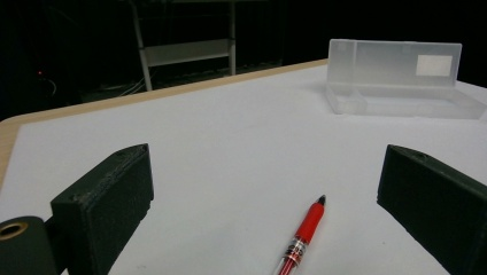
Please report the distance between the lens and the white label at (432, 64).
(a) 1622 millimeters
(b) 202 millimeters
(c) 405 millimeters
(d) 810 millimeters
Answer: c
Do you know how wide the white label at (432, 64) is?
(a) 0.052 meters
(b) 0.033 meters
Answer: b
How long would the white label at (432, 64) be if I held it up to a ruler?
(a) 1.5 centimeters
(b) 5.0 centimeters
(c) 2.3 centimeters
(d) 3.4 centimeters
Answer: b
